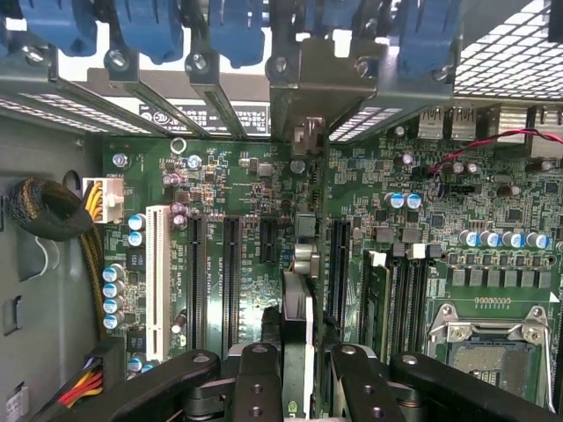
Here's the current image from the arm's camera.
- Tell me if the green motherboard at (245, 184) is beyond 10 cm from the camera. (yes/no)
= Yes
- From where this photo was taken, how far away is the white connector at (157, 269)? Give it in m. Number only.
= 0.188
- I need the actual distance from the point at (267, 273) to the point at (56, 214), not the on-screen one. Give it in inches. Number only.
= 4.3
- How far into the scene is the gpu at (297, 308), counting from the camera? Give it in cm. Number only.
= 13.3
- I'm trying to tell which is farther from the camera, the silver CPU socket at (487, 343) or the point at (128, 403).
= silver CPU socket at (487, 343)
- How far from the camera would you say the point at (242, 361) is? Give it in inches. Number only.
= 3.9
